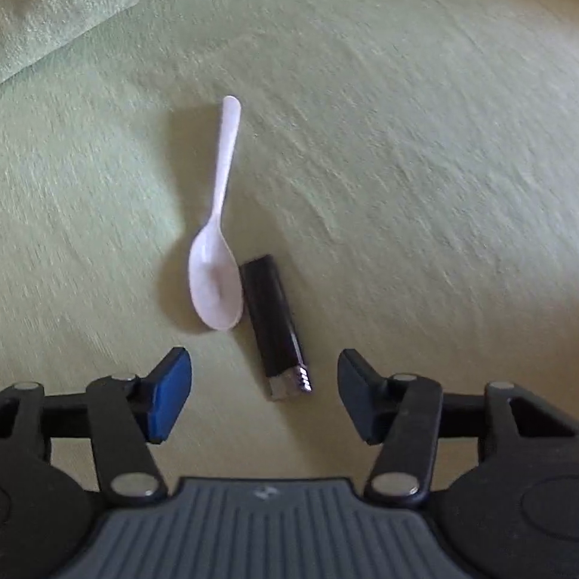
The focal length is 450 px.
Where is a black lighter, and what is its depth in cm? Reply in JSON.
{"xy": [274, 328], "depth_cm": 23.4}
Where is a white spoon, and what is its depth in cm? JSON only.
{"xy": [216, 283], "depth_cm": 24.6}
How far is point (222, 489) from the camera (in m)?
0.061
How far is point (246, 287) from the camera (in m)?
0.246
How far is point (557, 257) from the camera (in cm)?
25.8
